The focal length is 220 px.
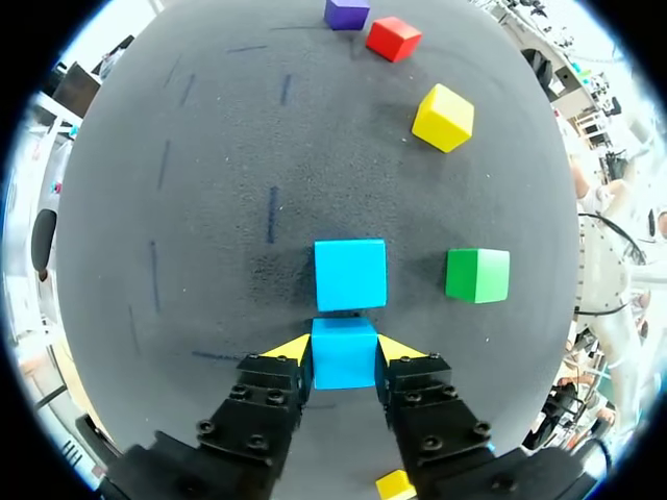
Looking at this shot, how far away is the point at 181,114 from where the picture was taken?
0.102 meters

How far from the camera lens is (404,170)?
12.6 centimetres

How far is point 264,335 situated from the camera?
0.115 metres

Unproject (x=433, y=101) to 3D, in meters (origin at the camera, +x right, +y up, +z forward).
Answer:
(0.052, 0.090, 0.098)

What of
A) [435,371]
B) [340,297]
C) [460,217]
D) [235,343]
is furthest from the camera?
[460,217]

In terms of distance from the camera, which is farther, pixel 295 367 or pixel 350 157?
pixel 350 157

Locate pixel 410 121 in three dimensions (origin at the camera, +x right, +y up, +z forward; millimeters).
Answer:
(46, 92, 127)

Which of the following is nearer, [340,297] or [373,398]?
[340,297]

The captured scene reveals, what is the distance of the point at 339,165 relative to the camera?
0.120m

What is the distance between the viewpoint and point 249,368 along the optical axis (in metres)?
0.068

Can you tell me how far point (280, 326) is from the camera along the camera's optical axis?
11.6 centimetres

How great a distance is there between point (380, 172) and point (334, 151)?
0.101ft

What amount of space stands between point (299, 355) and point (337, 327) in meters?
0.027

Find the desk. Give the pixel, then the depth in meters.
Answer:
(210, 209), 0.109 meters

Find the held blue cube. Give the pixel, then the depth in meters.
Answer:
[343,363], 0.093 meters

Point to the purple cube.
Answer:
[345,11]

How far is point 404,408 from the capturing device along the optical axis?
0.052 metres

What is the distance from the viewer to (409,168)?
0.127m

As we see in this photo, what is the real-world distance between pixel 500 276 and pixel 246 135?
175mm

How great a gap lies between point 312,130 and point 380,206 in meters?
0.063
